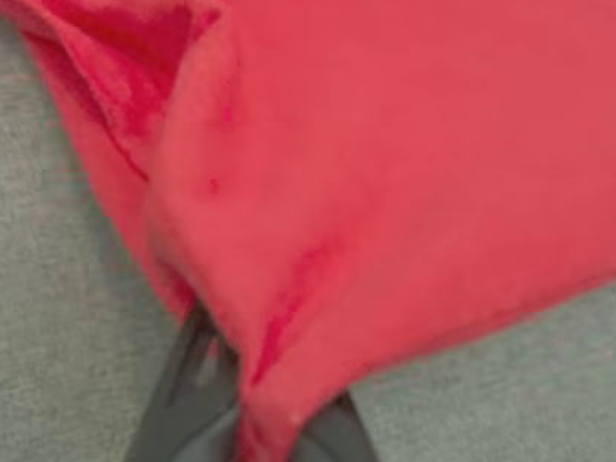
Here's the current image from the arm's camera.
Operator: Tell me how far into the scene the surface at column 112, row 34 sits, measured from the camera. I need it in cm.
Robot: It's 18 cm away.
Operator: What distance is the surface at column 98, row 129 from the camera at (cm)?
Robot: Close to 17 cm.
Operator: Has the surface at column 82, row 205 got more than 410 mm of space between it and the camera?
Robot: no
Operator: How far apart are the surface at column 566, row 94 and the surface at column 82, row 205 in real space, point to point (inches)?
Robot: Looks like 6 in.
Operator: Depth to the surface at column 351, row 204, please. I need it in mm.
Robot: Close to 170 mm.
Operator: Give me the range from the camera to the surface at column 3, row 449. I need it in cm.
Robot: It's roughly 14 cm from the lens.
